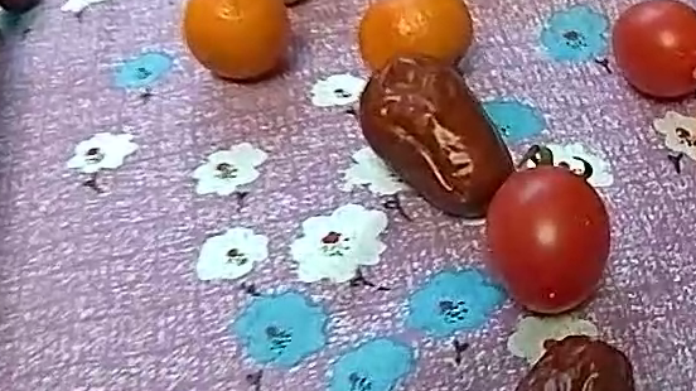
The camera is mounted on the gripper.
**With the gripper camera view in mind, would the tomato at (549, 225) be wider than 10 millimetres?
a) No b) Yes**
b

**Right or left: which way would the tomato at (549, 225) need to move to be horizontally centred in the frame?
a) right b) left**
b

